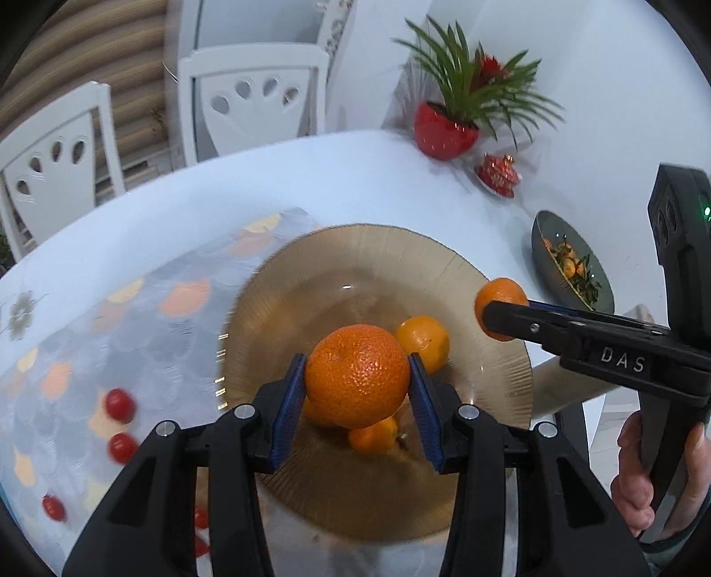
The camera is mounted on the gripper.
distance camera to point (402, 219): 0.405 meters.
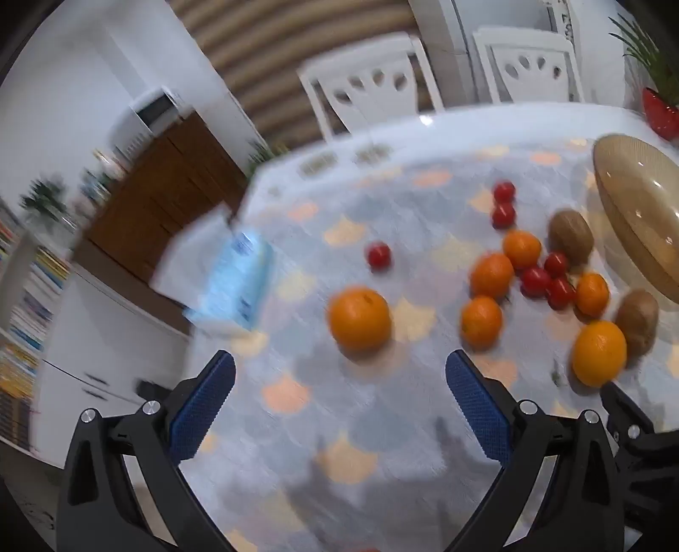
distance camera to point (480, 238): 0.258 meters.
